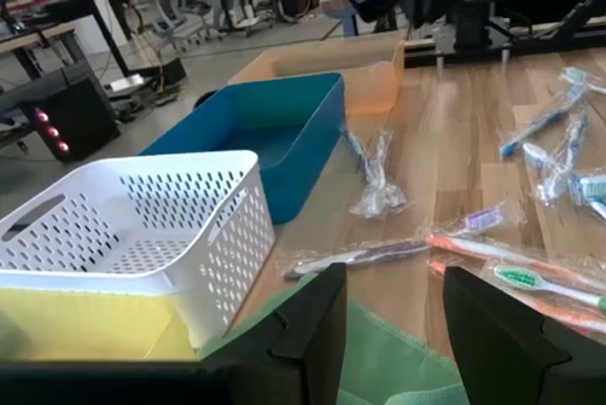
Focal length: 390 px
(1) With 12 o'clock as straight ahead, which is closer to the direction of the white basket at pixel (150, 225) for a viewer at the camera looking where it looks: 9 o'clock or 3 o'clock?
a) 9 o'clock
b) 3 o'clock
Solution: a
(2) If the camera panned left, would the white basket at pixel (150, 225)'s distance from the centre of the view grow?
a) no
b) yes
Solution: a
